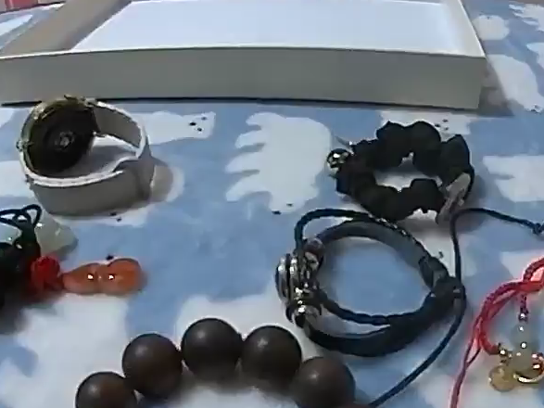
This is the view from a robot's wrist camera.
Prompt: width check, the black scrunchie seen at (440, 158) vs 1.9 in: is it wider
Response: Yes.

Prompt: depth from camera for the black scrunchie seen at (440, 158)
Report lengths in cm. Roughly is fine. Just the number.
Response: 26

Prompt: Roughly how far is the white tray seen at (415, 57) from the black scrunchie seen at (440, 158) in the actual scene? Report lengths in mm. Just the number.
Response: 80

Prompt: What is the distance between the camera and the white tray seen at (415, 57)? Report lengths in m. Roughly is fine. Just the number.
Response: 0.31

